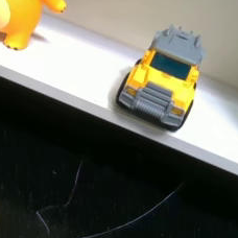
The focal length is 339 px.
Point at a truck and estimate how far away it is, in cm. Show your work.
Pixel: (163, 79)
Edge pixels: (137, 60), (195, 89)
Size in pixels = √((195 - 137)² + (89 - 60)²) = 65 px
Physical size ≈ 5.5 cm
Distance = focal length × physical size / size in pixels = 339 × 5.5 / 65 = 28.7 cm
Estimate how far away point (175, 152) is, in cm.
45.9
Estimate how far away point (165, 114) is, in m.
0.279
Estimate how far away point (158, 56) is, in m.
0.281
